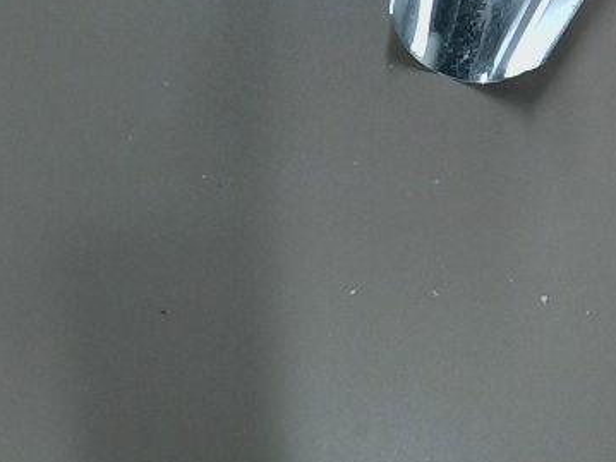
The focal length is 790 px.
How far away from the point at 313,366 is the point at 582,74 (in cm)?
17.2

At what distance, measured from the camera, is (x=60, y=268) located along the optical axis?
35.4 centimetres

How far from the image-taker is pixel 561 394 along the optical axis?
1.113ft

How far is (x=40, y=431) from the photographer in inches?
14.03

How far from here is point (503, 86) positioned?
1.107 ft

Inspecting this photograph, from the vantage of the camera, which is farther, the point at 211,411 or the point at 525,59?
the point at 211,411

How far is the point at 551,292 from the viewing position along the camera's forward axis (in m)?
0.338

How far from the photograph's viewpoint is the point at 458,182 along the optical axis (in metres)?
0.340

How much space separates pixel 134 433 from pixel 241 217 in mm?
106

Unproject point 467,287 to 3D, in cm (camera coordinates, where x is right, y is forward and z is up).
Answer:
(6.9, 34.1, -2.5)

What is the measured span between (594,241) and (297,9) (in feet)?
0.534

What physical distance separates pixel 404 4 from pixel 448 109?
0.048m

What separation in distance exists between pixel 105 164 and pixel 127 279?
2.01 inches

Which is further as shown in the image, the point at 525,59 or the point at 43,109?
the point at 43,109

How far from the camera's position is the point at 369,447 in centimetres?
34.6

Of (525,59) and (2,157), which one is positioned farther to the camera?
(2,157)

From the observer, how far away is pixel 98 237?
13.87 inches

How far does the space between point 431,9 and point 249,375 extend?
0.574 feet

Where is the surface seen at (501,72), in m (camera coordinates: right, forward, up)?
(0.082, 0.329, 0.067)

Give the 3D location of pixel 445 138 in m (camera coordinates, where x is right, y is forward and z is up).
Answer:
(0.059, 0.340, 0.040)

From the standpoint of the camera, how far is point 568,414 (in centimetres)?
33.9
